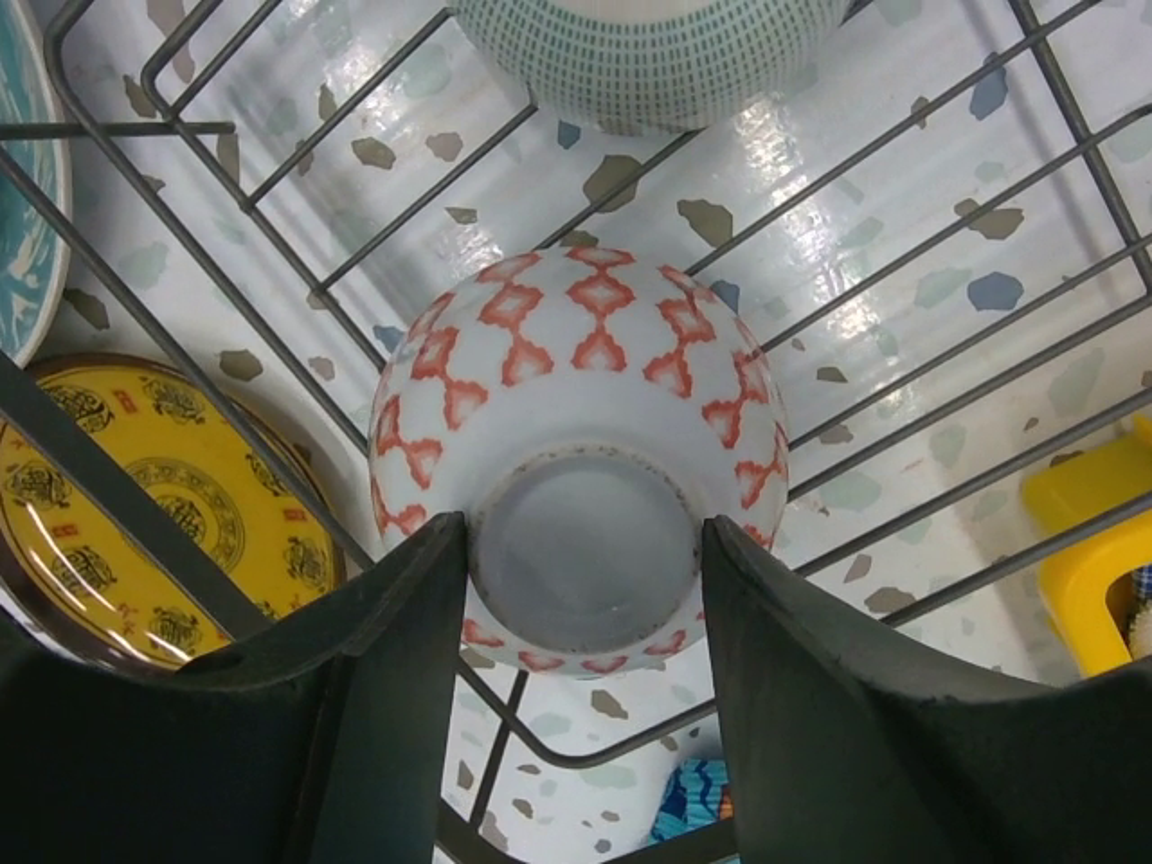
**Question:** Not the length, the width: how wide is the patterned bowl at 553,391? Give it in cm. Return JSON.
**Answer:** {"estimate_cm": 10}

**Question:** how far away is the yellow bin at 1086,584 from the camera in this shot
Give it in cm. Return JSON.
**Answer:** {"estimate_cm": 18}

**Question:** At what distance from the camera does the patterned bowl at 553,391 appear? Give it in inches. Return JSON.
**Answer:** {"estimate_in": 6}

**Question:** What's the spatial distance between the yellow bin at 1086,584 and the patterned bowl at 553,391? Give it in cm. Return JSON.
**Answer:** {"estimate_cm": 15}

